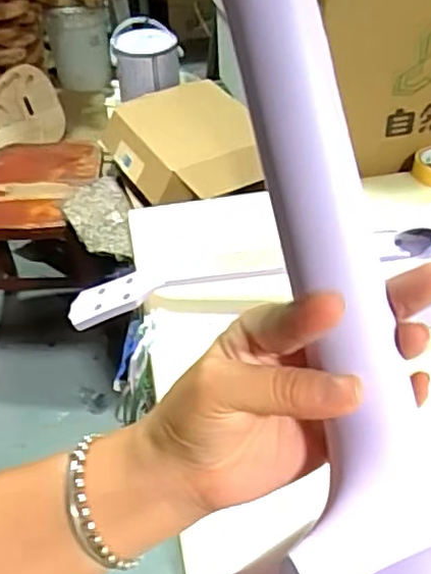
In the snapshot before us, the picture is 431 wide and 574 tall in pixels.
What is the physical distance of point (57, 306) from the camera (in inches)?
73.47

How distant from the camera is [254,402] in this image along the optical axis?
232 mm

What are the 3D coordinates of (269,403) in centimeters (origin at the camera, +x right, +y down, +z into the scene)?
(2.0, 4.3, 23.0)

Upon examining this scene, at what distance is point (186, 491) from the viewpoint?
0.855 ft

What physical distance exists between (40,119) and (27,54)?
262 millimetres

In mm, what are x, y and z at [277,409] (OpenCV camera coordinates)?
(23, 46, 231)

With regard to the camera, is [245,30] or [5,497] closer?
[245,30]

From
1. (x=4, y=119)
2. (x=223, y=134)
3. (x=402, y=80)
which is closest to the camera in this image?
(x=402, y=80)

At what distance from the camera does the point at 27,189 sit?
160.5 centimetres

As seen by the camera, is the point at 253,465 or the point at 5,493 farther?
the point at 5,493

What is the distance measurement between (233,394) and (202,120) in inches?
55.45

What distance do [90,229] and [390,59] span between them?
0.770m

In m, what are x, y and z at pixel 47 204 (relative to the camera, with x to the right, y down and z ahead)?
(-0.394, -0.191, 1.507)

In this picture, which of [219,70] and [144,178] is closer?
[144,178]

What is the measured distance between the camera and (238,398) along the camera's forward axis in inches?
9.15

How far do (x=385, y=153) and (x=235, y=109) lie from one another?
26.00 inches

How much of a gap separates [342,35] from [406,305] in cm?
67.7

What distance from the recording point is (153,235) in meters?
0.901

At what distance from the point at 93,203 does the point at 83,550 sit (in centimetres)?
127.0

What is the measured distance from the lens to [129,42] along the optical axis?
5.579ft

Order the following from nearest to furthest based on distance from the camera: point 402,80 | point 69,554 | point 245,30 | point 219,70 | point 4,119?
point 245,30
point 69,554
point 402,80
point 219,70
point 4,119

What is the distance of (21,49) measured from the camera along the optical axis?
8.534 feet

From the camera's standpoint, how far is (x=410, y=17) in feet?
2.607
